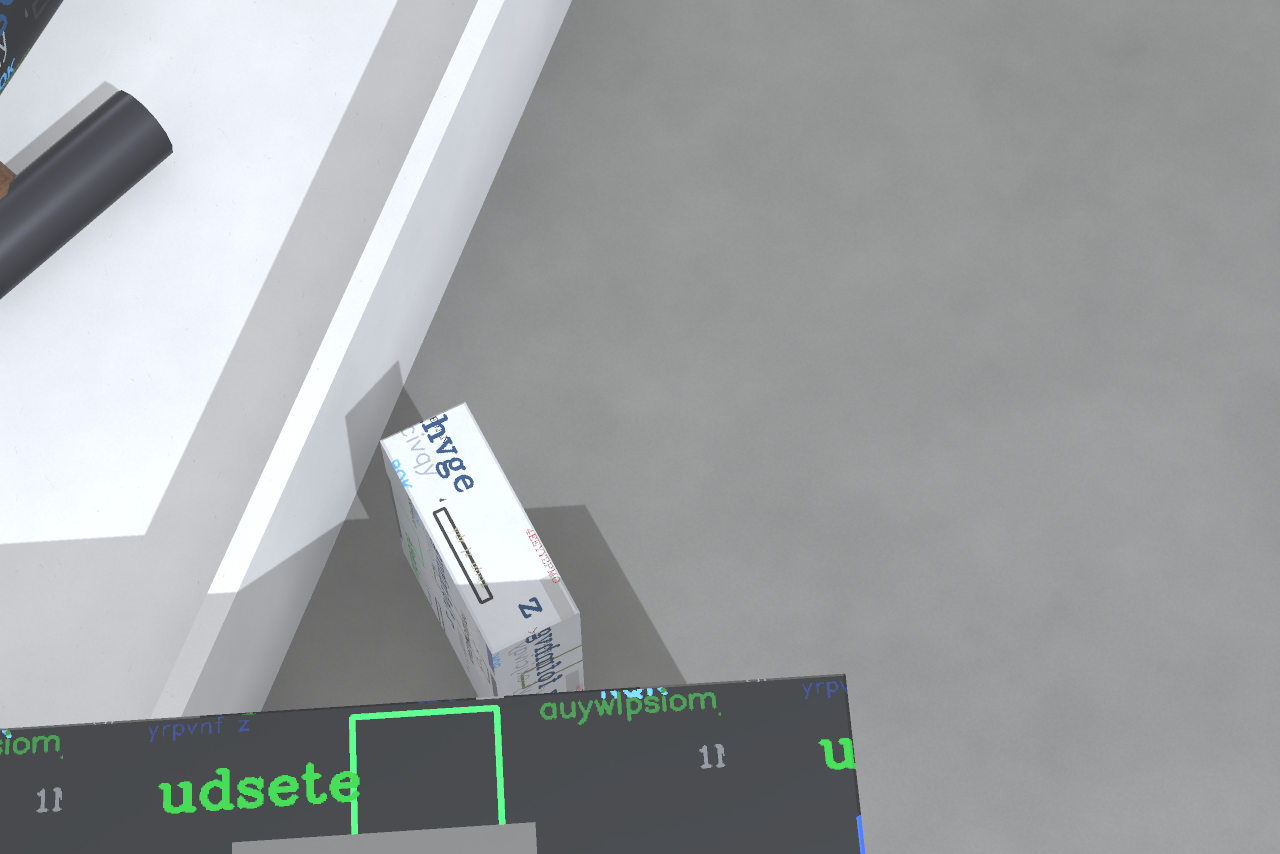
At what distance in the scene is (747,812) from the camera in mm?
581

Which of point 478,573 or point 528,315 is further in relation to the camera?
point 528,315

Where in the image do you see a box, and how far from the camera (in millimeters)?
[481, 560], 712 millimeters

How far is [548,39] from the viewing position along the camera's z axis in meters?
0.877

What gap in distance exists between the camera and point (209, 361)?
82.9 centimetres

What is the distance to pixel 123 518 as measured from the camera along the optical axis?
2.639ft

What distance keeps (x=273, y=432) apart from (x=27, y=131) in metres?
0.144

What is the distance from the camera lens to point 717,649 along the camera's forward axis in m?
0.788

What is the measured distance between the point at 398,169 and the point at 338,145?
0.023m

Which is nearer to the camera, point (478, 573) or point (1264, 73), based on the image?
point (478, 573)

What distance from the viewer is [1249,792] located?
76.8 cm

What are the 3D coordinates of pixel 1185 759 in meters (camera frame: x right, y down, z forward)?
(0.164, 0.100, 0.773)

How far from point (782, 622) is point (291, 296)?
7.63 inches

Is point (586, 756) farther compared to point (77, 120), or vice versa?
point (77, 120)

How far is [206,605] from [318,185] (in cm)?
19.4

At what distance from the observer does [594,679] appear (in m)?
0.784

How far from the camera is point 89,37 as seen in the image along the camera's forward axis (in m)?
0.883

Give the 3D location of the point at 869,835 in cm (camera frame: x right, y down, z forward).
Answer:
(6.8, 12.1, 76.3)
